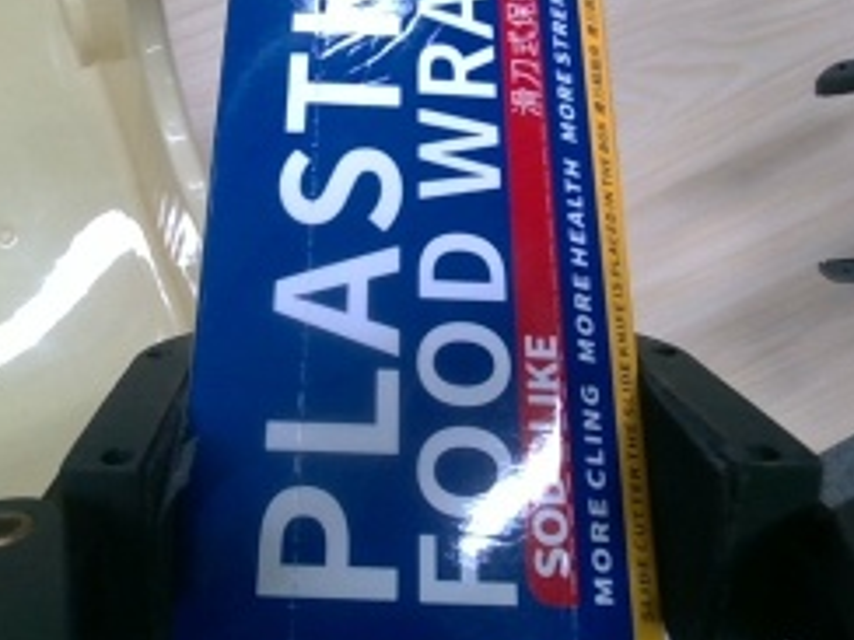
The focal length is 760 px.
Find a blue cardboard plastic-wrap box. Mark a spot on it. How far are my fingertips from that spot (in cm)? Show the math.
Where the fingertips would meet: at (394, 390), depth ~ 11.4 cm
Blue cardboard plastic-wrap box: at (418, 610), depth ~ 8.0 cm
Forward = object depth - fingertip depth = 8.0 - 11.4 = -3.4 cm
Right of the fingertips ~ 0.0 cm
Down from the fingertips ~ 2.1 cm
Total distance = sqrt(forward**2 + right**2 + down**2) = sqrt((-3.4)**2 + 0.0**2 + 2.1**2) = 4.0 cm
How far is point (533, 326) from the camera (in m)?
0.091
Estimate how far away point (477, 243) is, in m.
0.094
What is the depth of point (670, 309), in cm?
44.5
